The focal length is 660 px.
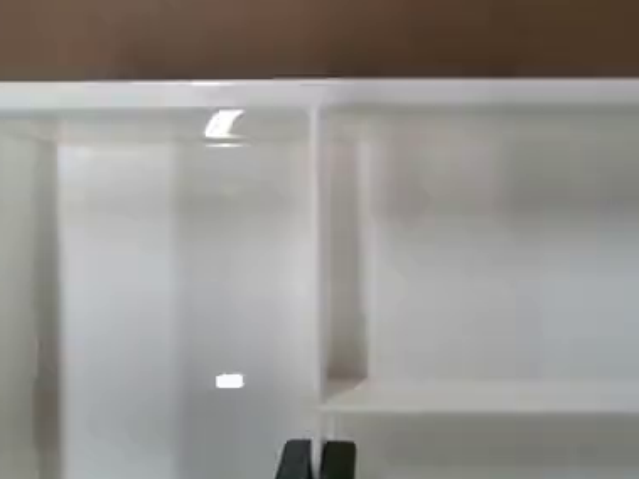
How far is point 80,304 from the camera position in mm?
180

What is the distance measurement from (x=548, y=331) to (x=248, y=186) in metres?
0.090

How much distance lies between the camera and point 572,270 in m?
0.173

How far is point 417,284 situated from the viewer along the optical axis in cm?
17.5

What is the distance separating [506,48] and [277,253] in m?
0.109

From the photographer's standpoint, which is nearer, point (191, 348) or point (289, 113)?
point (289, 113)

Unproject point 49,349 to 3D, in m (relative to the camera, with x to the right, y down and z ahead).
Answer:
(-0.072, 0.030, 0.179)

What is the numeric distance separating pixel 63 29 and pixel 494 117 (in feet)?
0.489

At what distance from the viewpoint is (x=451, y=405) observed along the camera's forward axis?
0.169 meters

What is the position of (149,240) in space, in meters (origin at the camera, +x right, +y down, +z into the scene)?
(-0.046, 0.000, 0.179)

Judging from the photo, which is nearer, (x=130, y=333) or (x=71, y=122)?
(x=71, y=122)

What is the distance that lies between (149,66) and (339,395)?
12.8cm

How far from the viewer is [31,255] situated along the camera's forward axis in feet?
0.574

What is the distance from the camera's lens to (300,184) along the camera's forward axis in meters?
0.176

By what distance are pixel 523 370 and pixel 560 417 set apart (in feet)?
0.053

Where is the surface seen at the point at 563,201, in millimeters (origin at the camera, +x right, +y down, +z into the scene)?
(66, -10, 173)

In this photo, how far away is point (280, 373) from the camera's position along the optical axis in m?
0.177

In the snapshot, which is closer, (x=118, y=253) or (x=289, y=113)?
(x=289, y=113)

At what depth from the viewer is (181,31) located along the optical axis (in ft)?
0.733

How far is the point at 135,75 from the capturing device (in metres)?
0.223

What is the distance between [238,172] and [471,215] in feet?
0.208
